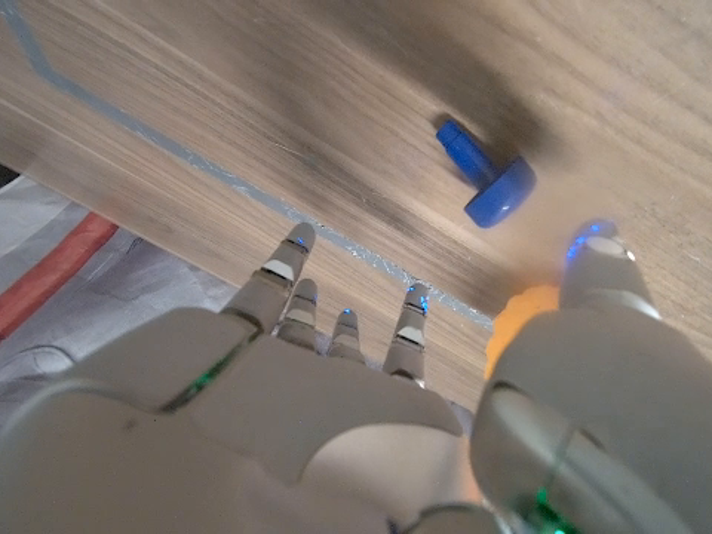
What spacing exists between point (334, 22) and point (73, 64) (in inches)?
8.11

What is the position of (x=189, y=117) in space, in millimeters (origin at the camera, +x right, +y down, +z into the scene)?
(-111, -92, 235)

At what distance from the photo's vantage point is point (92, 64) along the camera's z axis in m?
0.235

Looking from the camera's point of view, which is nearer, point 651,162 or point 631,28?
point 631,28

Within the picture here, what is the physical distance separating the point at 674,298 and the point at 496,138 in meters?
0.144

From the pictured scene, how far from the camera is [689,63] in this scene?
4.19 inches

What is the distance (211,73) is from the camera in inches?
7.78

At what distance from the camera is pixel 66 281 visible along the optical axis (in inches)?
17.52

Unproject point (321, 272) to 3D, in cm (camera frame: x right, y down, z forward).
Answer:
(-3.4, 0.5, 33.7)

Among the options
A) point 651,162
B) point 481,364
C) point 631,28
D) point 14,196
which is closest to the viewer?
point 631,28

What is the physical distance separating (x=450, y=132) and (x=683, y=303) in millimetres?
171

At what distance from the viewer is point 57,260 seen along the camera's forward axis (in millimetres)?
448

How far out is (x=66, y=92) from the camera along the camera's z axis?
0.272 meters

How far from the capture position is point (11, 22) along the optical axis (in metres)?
0.235

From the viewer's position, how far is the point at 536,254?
20.1 cm

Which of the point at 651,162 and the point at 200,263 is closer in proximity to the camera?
the point at 651,162

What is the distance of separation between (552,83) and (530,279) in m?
0.126
